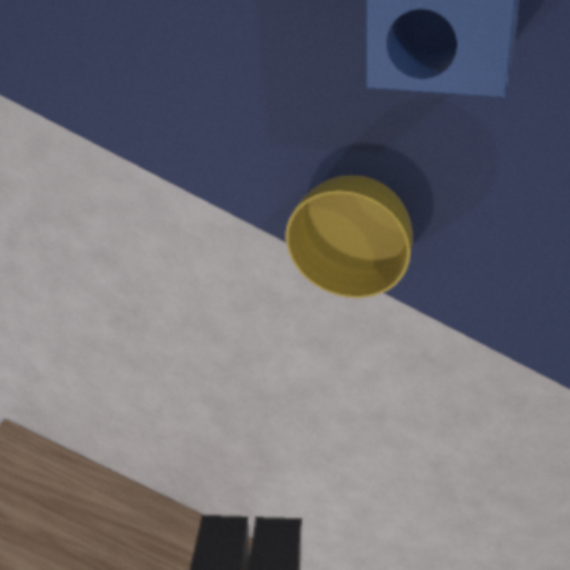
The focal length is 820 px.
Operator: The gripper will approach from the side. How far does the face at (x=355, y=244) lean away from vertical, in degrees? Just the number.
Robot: 90
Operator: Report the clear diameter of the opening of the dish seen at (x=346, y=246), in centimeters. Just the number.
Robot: 7.0
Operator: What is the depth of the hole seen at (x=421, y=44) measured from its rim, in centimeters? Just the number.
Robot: 3.4
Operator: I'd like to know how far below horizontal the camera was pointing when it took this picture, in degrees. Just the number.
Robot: 50
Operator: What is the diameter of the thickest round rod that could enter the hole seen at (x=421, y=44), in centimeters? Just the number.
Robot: 3.1
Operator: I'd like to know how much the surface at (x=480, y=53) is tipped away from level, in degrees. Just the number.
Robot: 0
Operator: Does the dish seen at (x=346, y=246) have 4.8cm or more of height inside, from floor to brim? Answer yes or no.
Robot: No.
